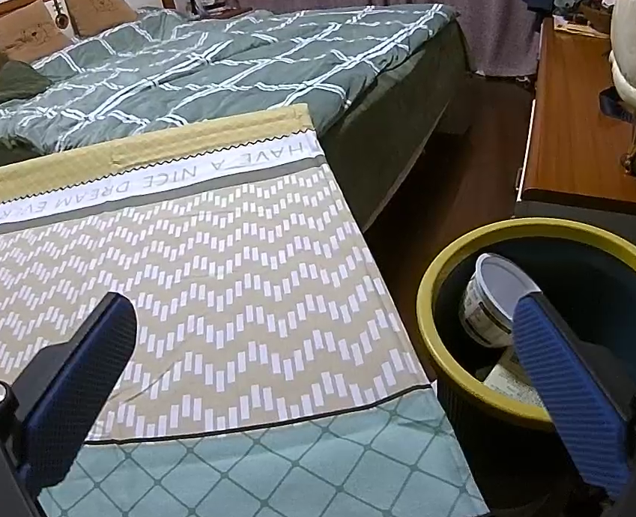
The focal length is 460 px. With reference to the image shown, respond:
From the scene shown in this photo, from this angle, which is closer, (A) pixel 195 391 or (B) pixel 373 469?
(B) pixel 373 469

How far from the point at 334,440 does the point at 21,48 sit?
2.58m

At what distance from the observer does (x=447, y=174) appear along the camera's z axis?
192.8 centimetres

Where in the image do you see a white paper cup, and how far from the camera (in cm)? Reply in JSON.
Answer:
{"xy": [489, 299], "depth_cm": 37.7}

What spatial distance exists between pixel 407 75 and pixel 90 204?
1.24 metres

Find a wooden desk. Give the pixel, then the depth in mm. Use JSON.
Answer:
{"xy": [568, 130], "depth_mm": 848}

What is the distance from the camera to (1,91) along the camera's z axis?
5.516 ft

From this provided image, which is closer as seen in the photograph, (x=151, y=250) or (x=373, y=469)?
(x=373, y=469)

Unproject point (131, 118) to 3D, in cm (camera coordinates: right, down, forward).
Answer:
(-52.8, -37.7, 117.3)

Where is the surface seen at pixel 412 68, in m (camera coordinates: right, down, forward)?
(0.331, -0.651, 1.475)

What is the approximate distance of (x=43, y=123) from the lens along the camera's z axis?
4.245ft

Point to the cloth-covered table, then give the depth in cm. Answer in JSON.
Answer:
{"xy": [148, 280], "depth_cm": 35.9}

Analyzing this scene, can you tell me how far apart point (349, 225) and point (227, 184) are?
15.8 centimetres

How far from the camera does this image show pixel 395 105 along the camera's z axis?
54.15 inches

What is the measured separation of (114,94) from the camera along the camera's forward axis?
4.699 ft

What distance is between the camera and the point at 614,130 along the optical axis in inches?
32.05

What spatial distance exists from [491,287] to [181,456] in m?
0.28

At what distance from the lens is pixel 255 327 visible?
0.31 metres

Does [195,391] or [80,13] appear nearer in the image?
[195,391]

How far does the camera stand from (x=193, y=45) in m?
1.91
